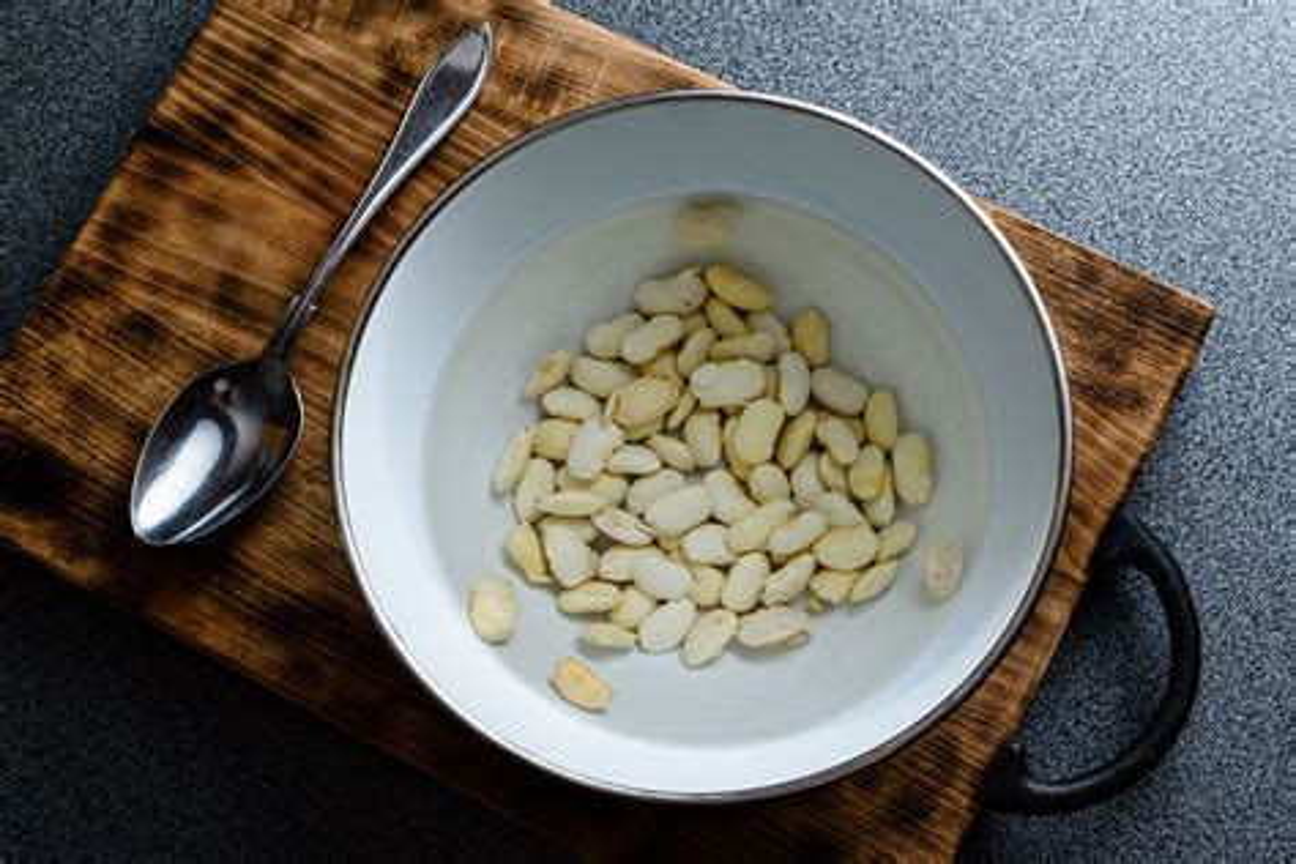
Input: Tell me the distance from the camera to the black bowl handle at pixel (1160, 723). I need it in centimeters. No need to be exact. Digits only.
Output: 71
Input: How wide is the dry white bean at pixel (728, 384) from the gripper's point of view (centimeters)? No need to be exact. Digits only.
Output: 1
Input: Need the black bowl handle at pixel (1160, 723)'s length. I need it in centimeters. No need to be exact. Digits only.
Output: 8
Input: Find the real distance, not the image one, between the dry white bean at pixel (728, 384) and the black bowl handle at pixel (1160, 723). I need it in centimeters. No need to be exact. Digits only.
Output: 17
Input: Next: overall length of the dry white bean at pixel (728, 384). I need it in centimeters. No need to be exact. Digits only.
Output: 2
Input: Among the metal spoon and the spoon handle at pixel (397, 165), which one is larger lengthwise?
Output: metal spoon
